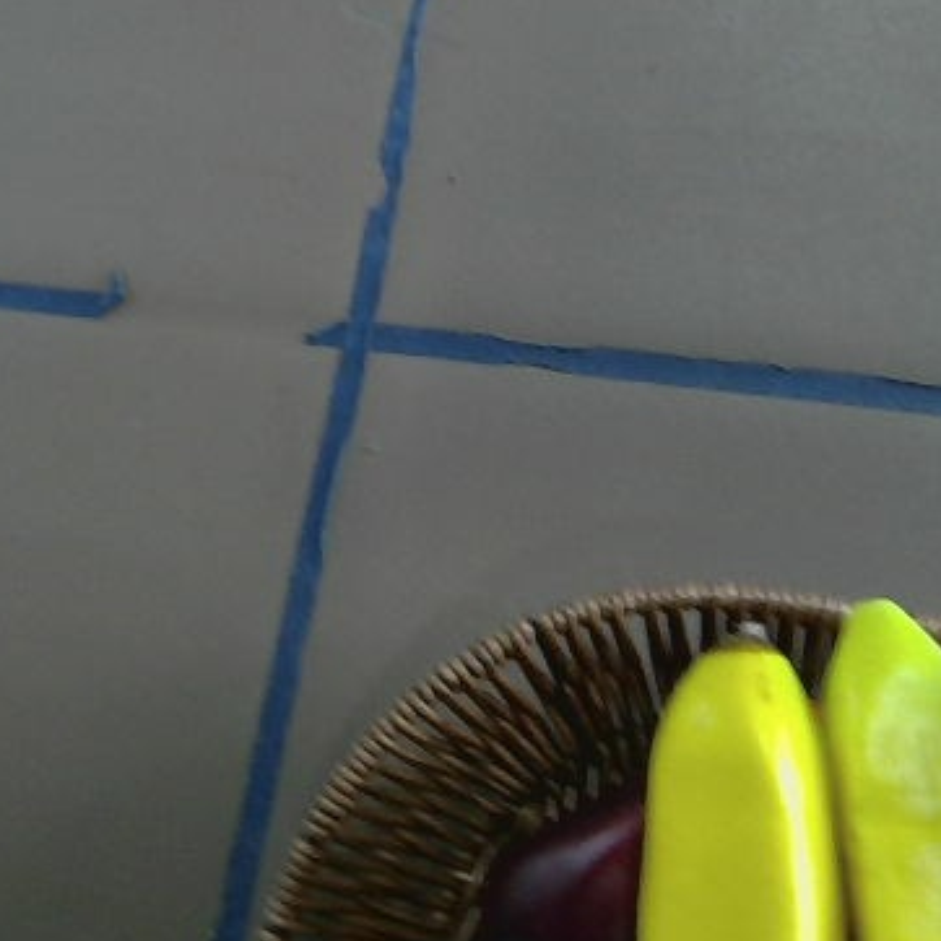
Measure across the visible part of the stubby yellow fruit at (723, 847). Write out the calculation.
Actual size ≈ 3.7 cm
Opposite edges: (645, 847), (833, 847)
Apparent size = 833 - 645 = 188 px
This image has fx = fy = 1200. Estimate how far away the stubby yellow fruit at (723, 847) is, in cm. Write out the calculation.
Distance = focal length × actual size / apparent size = 1200 × 3.7 / 188 = 23.6 cm
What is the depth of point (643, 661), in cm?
32.2
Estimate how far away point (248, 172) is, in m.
0.417
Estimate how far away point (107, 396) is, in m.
0.408
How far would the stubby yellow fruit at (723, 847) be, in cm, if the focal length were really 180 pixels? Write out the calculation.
Distance = focal length × actual size / apparent size = 180 × 3.7 / 188 = 3.5 cm
